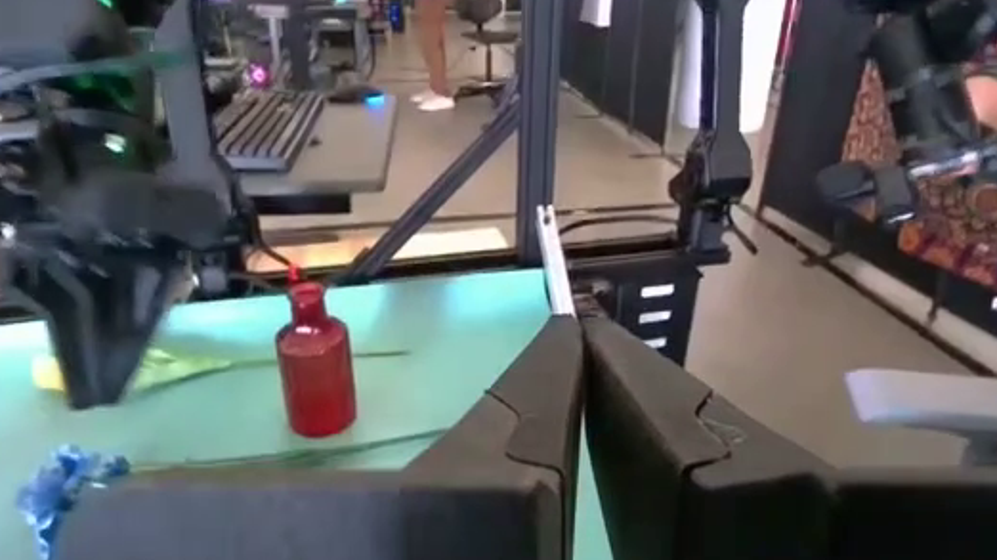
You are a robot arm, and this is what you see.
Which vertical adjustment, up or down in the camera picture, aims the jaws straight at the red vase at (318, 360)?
Down.
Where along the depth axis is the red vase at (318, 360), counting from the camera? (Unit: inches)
19.6in.
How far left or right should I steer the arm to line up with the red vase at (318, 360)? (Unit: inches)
Left 7.1in.
